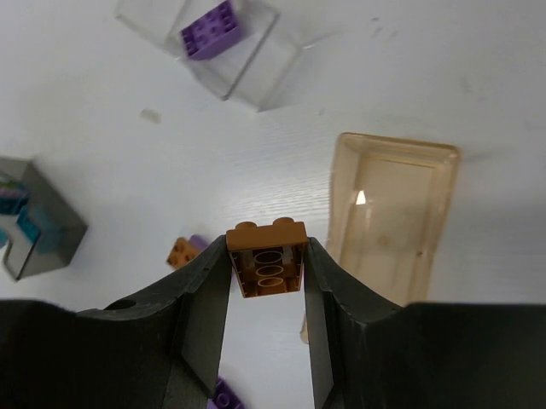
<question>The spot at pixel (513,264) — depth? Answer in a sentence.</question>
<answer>I'd estimate 10.0 in.</answer>
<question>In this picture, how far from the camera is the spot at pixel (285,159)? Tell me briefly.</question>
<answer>Maybe 12.7 in.</answer>
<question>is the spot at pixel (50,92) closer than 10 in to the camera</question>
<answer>no</answer>
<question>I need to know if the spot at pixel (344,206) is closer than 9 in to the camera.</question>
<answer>no</answer>
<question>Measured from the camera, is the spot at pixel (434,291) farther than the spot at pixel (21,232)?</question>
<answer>no</answer>
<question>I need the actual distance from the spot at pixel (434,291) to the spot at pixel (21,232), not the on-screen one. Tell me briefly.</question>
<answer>Roughly 19.3 in in a straight line.</answer>
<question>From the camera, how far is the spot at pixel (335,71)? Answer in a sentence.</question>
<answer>It's 11.9 in away.</answer>
